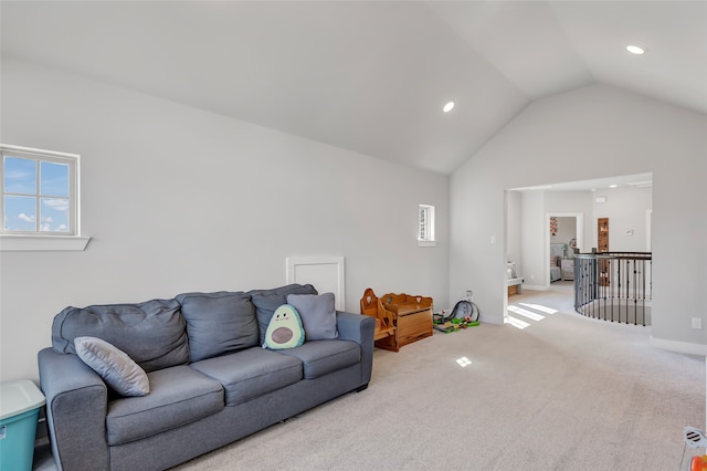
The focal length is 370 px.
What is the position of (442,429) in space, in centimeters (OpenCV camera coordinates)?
(61, 134, 258)

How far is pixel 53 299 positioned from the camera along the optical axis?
2.52 meters

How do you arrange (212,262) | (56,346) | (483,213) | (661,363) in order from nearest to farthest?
(56,346) < (212,262) < (661,363) < (483,213)

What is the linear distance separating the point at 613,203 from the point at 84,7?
10.5 meters

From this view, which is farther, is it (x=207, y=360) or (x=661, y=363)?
(x=661, y=363)

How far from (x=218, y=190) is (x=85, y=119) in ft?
3.54

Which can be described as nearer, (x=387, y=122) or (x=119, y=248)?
(x=119, y=248)

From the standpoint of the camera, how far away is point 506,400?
3.04 meters

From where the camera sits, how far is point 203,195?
330 cm

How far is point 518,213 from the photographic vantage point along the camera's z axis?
9.78 metres

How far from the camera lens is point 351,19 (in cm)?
298

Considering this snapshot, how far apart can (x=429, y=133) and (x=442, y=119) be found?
0.24 m

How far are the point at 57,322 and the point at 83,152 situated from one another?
118cm

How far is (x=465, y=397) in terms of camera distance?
310 cm

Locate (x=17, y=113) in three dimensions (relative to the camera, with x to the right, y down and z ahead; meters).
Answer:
(-2.16, -0.78, 2.40)

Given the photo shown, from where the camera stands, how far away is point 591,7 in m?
2.89

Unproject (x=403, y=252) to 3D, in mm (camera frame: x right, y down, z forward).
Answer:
(739, 252, 5504)

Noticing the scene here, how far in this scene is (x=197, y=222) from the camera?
3.25 m

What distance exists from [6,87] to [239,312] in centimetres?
211

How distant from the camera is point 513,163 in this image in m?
5.78

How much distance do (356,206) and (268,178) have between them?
4.36 ft

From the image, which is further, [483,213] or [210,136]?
[483,213]

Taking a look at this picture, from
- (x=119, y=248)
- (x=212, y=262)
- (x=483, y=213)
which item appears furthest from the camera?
(x=483, y=213)
